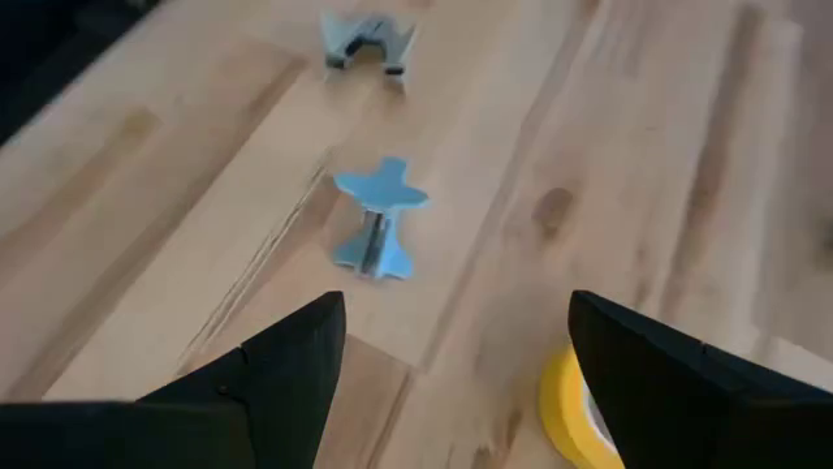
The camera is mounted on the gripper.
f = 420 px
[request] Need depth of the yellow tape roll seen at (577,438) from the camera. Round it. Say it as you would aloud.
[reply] sixteen centimetres
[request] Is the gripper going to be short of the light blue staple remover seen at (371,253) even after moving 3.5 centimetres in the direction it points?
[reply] yes
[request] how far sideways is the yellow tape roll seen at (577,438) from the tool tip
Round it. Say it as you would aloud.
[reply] right by five centimetres
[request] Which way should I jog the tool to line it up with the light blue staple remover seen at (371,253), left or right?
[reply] left
